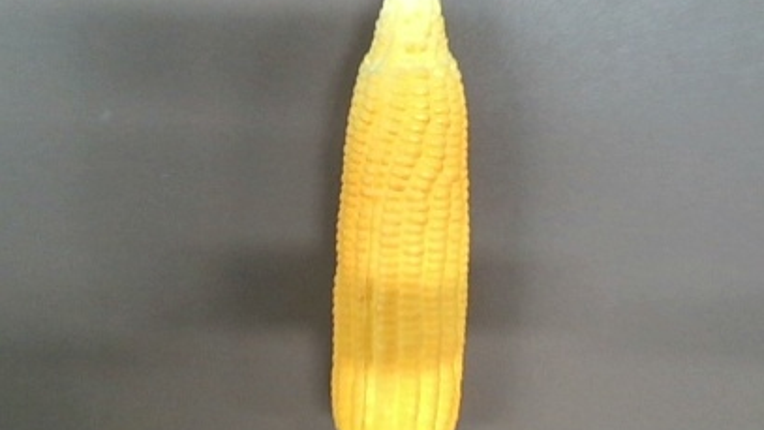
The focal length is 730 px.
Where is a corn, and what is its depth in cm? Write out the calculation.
Position in the image: (404, 192)
Edge pixels: (336, 236), (467, 242)
Span in the image = √((467 − 336)² + (242 − 236)²) = 131 px
Physical span ≈ 4.7 cm
Depth = focal length × physical span ÷ span in the image = 730 × 4.7 ÷ 131 = 26.2 cm
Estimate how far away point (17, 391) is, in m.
0.316
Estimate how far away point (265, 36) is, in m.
0.267
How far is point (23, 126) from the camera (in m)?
0.279
